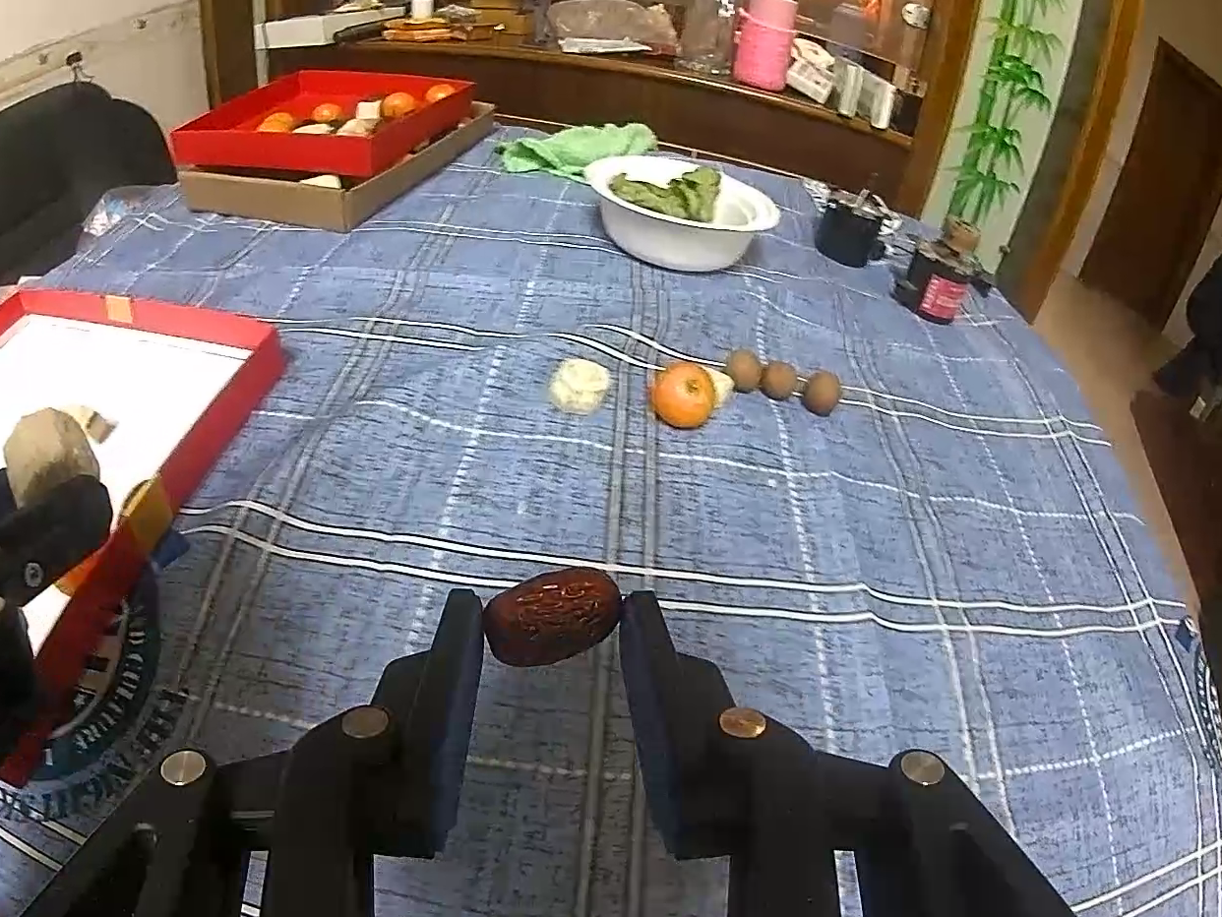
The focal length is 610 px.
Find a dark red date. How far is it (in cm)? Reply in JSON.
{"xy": [554, 618], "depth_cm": 11.6}
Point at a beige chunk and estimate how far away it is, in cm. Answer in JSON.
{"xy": [581, 387], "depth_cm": 29.6}
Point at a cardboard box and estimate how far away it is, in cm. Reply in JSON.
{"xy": [331, 195], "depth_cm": 42.0}
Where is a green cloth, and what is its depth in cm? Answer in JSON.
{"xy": [577, 146], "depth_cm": 55.6}
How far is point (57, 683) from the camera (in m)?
0.163
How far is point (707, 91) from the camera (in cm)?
71.0
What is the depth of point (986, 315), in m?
0.432
